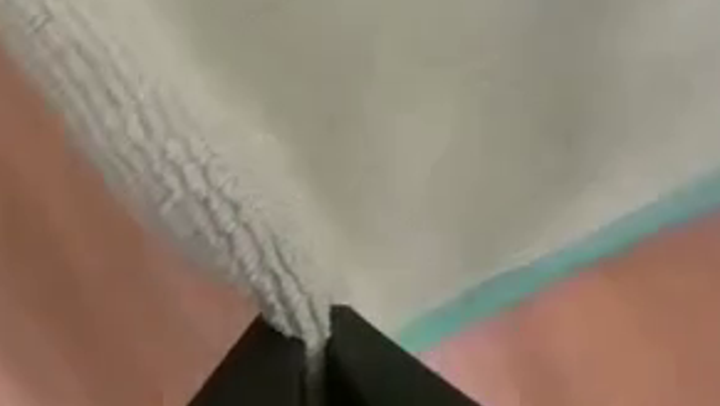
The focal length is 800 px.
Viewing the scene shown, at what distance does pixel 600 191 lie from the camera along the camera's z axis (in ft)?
0.549

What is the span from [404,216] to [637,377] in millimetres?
56

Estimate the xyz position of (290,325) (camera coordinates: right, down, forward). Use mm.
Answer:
(-9, 15, 98)

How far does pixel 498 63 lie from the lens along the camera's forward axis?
0.546 ft

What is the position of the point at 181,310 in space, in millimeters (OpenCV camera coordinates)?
(-43, 26, 186)

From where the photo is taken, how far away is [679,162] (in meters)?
0.164

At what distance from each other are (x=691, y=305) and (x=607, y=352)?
0.018 metres

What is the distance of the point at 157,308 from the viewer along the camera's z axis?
0.614ft

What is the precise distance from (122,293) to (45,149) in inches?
1.55

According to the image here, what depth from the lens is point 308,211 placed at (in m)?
0.173

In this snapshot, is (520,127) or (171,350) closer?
(520,127)

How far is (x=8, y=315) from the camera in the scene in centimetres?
19.4

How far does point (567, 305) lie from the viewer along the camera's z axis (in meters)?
0.172

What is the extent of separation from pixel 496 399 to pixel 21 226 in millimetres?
118

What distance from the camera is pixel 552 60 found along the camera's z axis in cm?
16.5

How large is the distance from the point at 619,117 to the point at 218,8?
0.084 metres

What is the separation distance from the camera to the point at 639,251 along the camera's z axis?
0.168 meters

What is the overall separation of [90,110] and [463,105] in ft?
0.270

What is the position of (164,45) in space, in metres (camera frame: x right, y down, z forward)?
(-0.044, -0.035, 0.173)
